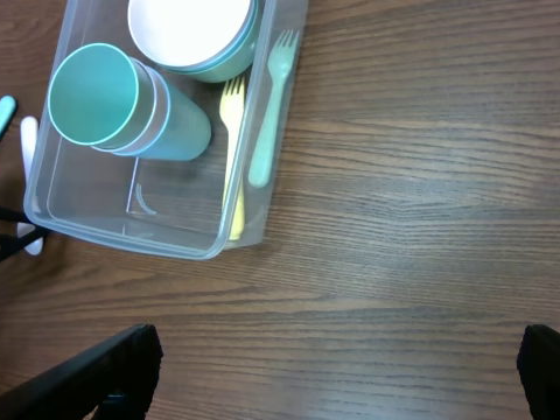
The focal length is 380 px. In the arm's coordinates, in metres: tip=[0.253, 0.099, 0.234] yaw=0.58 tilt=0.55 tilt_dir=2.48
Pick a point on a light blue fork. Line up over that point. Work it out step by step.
Light blue fork: at (281, 60)
Spot straight below the gripper: (389, 273)
Error right in the picture ≈ -0.085 m
Error up in the picture ≈ 0.177 m
Picture right, in the arm's axes = (cos(yaw), sin(yaw)) = (cos(0.58), sin(0.58)) = (0.836, 0.548)
Picture up, in the arm's axes = (-sin(yaw), cos(yaw)) = (-0.548, 0.836)
Move = error right × picture right + error up × picture up = -0.085 × (0.836, 0.548) + 0.177 × (-0.548, 0.836) = (-0.168, 0.101) m
New position = tip + move = (0.253, 0.099) + (-0.168, 0.101) = (0.085, 0.200) m
Distance to move = √((-0.168)² + 0.101²) = 0.196 m
Lined up before moving (within 0.02 m)? 0.196 ≥ 0.02, so no
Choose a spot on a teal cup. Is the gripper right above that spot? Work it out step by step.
Teal cup: at (99, 95)
Spot straight below the gripper: (389, 273)
Error right in the picture ≈ -0.227 m
Error up in the picture ≈ 0.145 m
Picture right, in the arm's axes = (cos(yaw), sin(yaw)) = (cos(0.58), sin(0.58)) = (0.836, 0.548)
Picture up, in the arm's axes = (-sin(yaw), cos(yaw)) = (-0.548, 0.836)
Move = error right × picture right + error up × picture up = -0.227 × (0.836, 0.548) + 0.145 × (-0.548, 0.836) = (-0.269, -0.003) m
New position = tip + move = (0.253, 0.099) + (-0.269, -0.003) = (-0.016, 0.096) m
Distance to move = √((-0.269)² + (-0.003)²) = 0.269 m
Lined up (within 0.02 m)? 0.269 ≥ 0.02, so no
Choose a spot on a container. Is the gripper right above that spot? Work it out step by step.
Container: at (135, 204)
Spot straight below the gripper: (389, 273)
Error right in the picture ≈ -0.264 m
Error up in the picture ≈ 0.066 m
Picture right, in the arm's axes = (cos(yaw), sin(yaw)) = (cos(0.58), sin(0.58)) = (0.836, 0.548)
Picture up, in the arm's axes = (-sin(yaw), cos(yaw)) = (-0.548, 0.836)
Move = error right × picture right + error up × picture up = -0.264 × (0.836, 0.548) + 0.066 × (-0.548, 0.836) = (-0.257, -0.089) m
New position = tip + move = (0.253, 0.099) + (-0.257, -0.089) = (-0.004, 0.010) m
Distance to move = √((-0.257)² + (-0.089)²) = 0.272 m
Lined up (within 0.02 m)? 0.272 ≥ 0.02, so no
